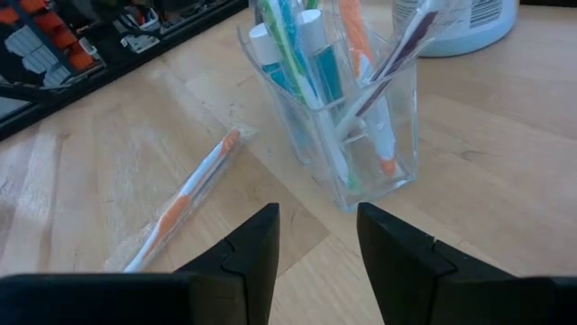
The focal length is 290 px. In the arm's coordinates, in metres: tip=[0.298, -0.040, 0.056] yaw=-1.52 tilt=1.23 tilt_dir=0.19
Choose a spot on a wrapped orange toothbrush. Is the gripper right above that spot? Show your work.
Wrapped orange toothbrush: at (185, 203)
Spot straight below the gripper: (354, 288)
Gap right in the image ≈ -0.117 m
Gap up in the image ≈ 0.079 m
Image right, in the arm's axes = (cos(yaw), sin(yaw)) = (cos(-1.52), sin(-1.52)) = (0.051, -0.999)
Image up, in the arm's axes = (-sin(yaw), cos(yaw)) = (0.999, 0.051)
Move = gap right × image right + gap up × image up = -0.117 × (0.051, -0.999) + 0.079 × (0.999, 0.051) = (0.073, 0.121) m
Target = tip + move = (0.298, -0.040) + (0.073, 0.121) = (0.371, 0.081) m
Length of the move = √(0.073² + 0.121²) = 0.141 m
Lined up (within 0.02 m)? 0.141 ≥ 0.02, so no
